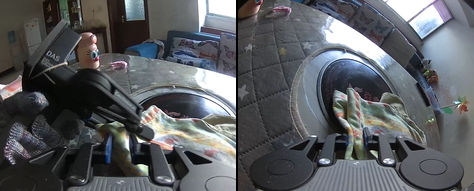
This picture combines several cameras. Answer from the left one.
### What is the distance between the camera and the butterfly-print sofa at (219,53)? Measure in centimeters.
About 134.2 cm

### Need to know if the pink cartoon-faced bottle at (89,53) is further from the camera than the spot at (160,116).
Yes

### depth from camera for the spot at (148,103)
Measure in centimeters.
About 34.7 cm

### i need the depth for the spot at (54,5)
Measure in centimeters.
About 367.0 cm

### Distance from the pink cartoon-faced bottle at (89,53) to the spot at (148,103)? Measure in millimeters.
About 336 mm

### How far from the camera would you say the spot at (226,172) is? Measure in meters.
About 0.049 m

